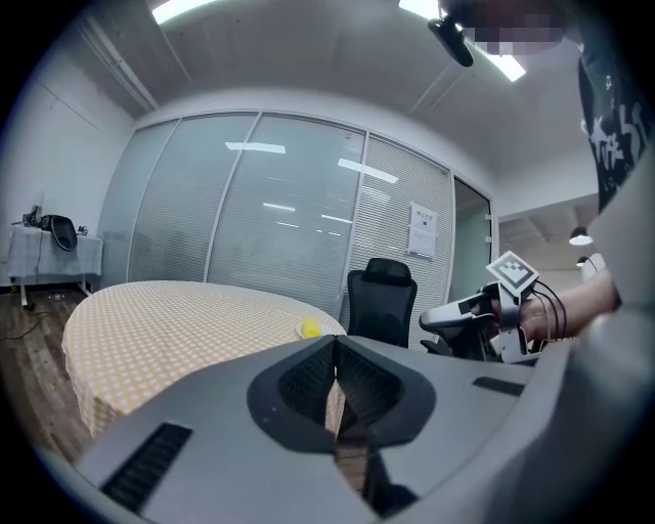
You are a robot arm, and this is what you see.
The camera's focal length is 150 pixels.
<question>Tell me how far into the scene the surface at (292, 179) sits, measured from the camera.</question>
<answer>1146 millimeters</answer>
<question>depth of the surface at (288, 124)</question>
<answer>1150 millimeters</answer>
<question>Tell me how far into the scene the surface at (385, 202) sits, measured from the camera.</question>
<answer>1263 millimeters</answer>
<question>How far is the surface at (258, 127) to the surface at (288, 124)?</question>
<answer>284 millimeters</answer>
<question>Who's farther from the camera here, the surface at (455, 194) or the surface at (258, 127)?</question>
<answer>the surface at (455, 194)</answer>
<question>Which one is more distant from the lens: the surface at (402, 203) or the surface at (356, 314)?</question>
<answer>the surface at (402, 203)</answer>
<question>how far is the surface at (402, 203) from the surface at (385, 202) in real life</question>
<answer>185 millimeters</answer>
